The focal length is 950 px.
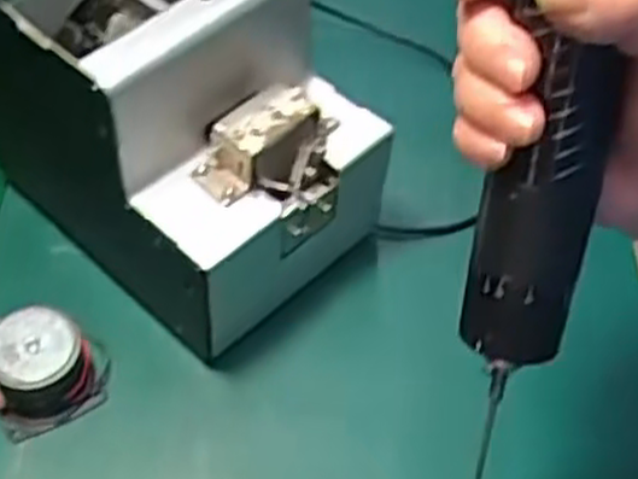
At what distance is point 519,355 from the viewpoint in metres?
0.331

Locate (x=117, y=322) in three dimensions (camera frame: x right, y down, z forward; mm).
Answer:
(-106, 44, 493)

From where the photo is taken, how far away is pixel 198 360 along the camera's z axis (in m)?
0.473

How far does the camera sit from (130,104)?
396 millimetres

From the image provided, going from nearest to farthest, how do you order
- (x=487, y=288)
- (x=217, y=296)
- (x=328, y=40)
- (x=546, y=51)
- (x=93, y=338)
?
(x=546, y=51) < (x=487, y=288) < (x=217, y=296) < (x=93, y=338) < (x=328, y=40)

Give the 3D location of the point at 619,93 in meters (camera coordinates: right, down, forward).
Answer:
(0.087, -0.043, 0.294)

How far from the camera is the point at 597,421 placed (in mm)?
442

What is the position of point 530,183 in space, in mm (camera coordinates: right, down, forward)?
(65, -17, 312)

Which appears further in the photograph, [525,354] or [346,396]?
[346,396]

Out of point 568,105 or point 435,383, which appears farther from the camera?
point 435,383

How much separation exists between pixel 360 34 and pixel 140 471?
338mm

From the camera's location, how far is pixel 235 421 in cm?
46.2

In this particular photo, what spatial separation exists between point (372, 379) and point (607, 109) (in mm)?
237

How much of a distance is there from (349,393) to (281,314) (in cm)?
5.2

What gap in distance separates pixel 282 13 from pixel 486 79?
17.9 centimetres

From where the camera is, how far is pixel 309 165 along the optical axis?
45.1 cm

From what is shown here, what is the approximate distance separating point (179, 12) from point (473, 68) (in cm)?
15.5

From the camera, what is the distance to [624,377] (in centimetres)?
44.2

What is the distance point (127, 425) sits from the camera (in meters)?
0.451

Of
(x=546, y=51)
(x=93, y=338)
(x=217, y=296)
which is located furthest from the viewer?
(x=93, y=338)

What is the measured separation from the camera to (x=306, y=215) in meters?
0.453

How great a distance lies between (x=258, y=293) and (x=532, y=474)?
0.482 ft

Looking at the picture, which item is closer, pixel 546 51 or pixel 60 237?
pixel 546 51
